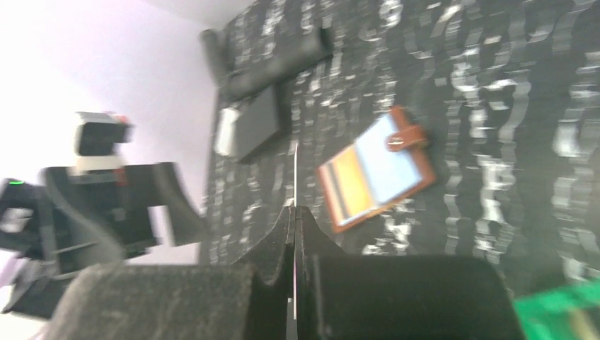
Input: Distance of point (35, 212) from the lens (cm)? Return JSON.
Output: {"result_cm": 31.9}
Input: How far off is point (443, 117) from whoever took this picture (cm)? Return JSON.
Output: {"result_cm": 33.1}
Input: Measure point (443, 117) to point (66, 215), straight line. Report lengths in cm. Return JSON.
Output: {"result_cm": 38.3}
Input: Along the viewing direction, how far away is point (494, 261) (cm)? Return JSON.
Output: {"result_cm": 27.7}
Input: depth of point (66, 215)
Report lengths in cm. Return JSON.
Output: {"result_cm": 27.3}
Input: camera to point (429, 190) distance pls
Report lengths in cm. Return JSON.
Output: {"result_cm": 33.4}
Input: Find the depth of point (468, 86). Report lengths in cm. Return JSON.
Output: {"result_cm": 31.4}
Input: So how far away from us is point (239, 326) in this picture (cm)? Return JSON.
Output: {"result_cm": 3.1}
